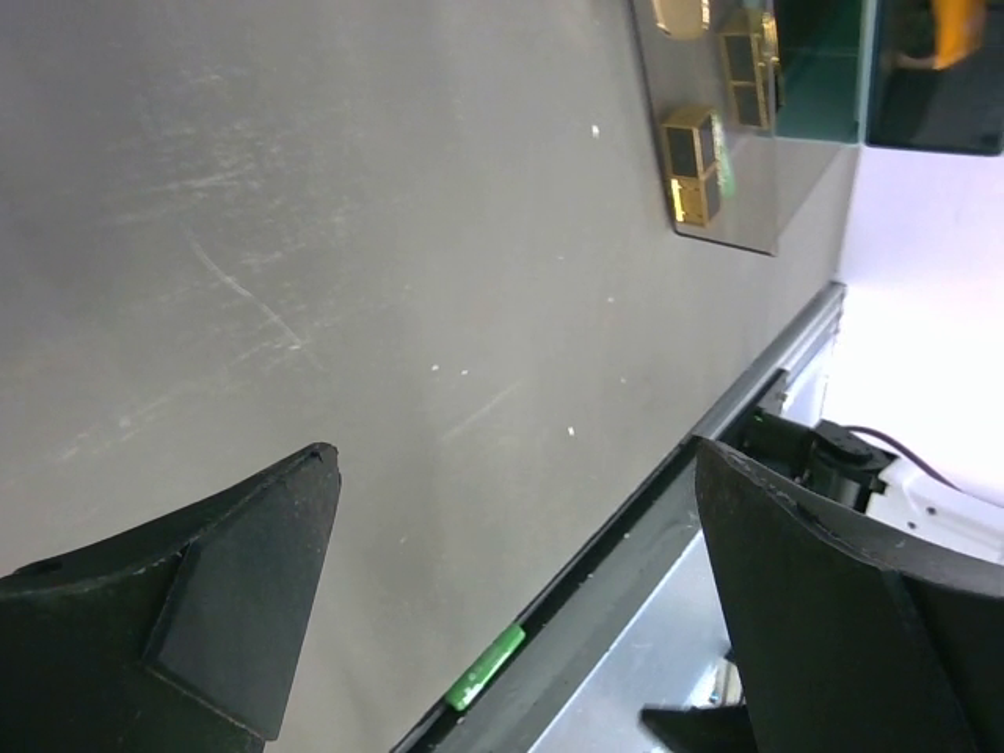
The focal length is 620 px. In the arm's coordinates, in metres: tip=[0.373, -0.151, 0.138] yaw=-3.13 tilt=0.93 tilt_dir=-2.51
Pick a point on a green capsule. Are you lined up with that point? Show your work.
Green capsule: at (504, 647)
Going straight down, the gripper lands at: (272, 346)
Gap right in the picture ≈ 0.140 m
Gap up in the picture ≈ -0.269 m
Picture right, in the arm's axes = (cos(yaw), sin(yaw)) = (cos(-3.13), sin(-3.13)) = (-1.000, -0.012)
Picture up, in the arm's axes = (-sin(yaw), cos(yaw)) = (0.012, -1.000)
Move = gap right * picture right + gap up * picture up = 0.140 * (-1.000, -0.012) + (-0.269) * (0.012, -1.000) = (-0.143, 0.267) m
Target = tip + move = (0.373, -0.151) + (-0.143, 0.267) = (0.230, 0.116) m
Distance to move = sqrt((-0.143)^2 + 0.267^2) = 0.303 m
Lined up (within 0.02 m)? 0.303 >= 0.02, so no
